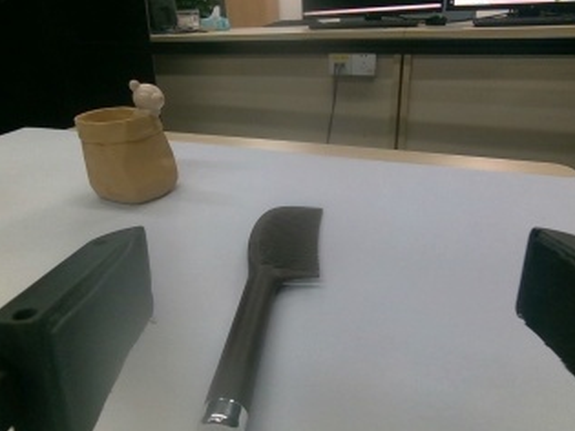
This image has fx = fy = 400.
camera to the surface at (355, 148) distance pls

Looks like 0.541 meters.

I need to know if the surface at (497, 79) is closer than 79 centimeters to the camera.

no

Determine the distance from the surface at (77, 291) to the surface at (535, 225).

My estimate is 0.320 meters.

